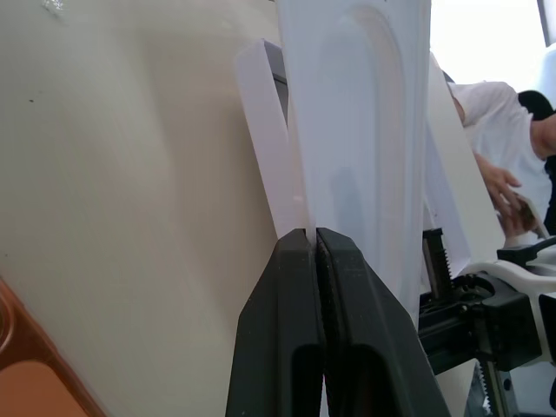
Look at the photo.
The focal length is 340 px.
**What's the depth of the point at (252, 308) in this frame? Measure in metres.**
roughly 0.066 m

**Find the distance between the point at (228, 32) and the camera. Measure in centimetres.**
roughly 22.4 cm

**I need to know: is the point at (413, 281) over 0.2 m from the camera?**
no

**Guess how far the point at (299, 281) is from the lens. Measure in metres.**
roughly 0.069 m

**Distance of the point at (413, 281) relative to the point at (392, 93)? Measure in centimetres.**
roughly 8.3 cm

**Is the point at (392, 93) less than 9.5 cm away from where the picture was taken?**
no

